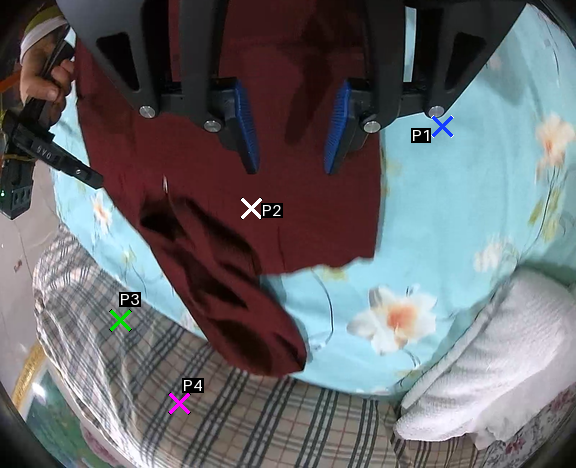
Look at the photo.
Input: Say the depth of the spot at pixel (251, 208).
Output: 8.2 inches.
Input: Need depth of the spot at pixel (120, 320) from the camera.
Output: The spot at pixel (120, 320) sits about 13.8 inches away.
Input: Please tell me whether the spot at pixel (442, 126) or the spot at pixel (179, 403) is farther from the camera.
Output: That would be the spot at pixel (179, 403).
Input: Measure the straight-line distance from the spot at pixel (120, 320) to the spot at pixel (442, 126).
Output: Estimated: 23.8 inches.
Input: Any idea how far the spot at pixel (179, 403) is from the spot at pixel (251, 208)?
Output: About 13.3 inches apart.
